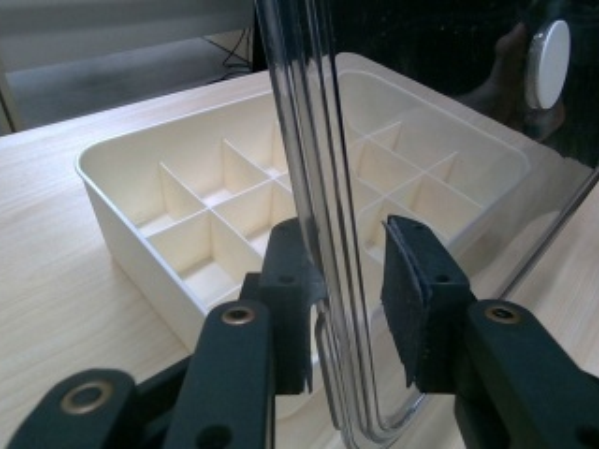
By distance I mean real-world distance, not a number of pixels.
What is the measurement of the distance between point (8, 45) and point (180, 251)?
1.355 metres

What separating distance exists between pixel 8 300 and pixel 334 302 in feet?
0.836

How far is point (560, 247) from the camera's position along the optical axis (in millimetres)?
377

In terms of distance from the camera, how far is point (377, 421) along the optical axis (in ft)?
0.368

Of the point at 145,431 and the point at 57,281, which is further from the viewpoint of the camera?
the point at 57,281

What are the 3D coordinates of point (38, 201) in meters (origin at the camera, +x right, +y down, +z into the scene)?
(-0.203, -0.018, 0.319)

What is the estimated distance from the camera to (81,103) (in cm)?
164.1

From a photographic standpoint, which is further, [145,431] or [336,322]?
[336,322]

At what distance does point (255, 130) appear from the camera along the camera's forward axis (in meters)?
0.353

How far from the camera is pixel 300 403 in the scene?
22.9 centimetres

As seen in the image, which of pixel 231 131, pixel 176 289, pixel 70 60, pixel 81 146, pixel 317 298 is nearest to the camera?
pixel 317 298

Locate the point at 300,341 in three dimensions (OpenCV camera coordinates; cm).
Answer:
(0.0, 2.3, 8.0)

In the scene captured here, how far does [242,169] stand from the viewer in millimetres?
326

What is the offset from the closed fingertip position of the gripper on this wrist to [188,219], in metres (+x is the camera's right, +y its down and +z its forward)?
(-0.083, -0.011, 0.147)

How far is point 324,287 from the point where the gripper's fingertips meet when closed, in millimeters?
29

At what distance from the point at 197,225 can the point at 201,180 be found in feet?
0.251

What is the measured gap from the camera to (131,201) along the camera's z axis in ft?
0.978

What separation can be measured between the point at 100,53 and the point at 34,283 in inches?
56.70

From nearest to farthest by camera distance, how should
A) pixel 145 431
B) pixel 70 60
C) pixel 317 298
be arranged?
pixel 145 431 < pixel 317 298 < pixel 70 60

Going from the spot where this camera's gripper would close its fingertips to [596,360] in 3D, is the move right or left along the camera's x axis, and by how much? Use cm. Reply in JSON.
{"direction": "right", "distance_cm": 20.5}

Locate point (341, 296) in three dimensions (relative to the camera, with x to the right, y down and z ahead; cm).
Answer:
(0.9, 1.5, 8.7)

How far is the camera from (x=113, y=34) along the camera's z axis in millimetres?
1435

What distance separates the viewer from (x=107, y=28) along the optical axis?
1411 millimetres

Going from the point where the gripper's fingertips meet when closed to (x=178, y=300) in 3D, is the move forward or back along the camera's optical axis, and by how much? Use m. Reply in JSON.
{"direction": "forward", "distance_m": 0.094}

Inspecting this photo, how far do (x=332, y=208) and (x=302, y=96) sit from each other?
0.022 m

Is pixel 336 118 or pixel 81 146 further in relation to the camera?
pixel 81 146
